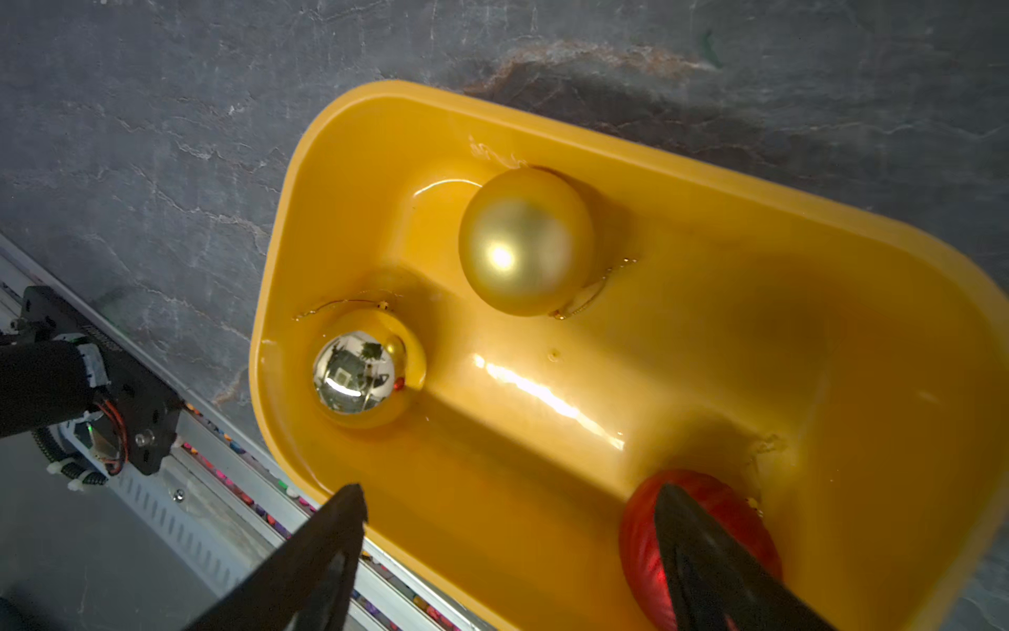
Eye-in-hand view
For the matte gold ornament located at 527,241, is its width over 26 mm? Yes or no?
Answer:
yes
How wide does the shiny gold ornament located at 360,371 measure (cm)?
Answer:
about 5.0 cm
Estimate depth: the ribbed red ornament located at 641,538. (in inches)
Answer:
about 5.5 in
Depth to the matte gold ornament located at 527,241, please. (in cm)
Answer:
about 13.6 cm
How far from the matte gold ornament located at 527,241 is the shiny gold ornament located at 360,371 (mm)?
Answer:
about 100 mm
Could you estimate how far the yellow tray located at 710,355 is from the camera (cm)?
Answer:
about 16.2 cm
